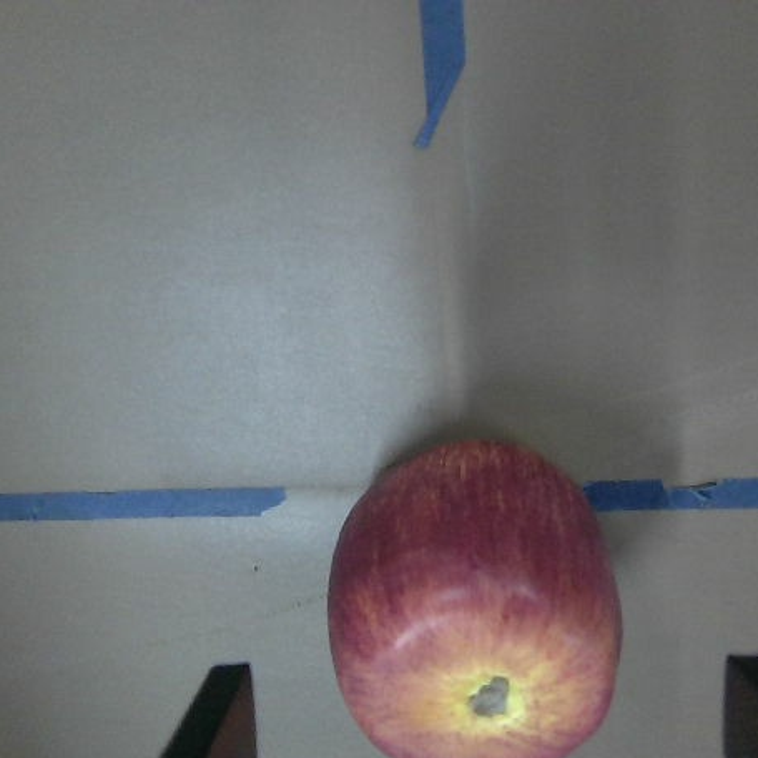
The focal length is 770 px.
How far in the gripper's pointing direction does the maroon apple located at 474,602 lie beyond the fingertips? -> 1.2 cm.
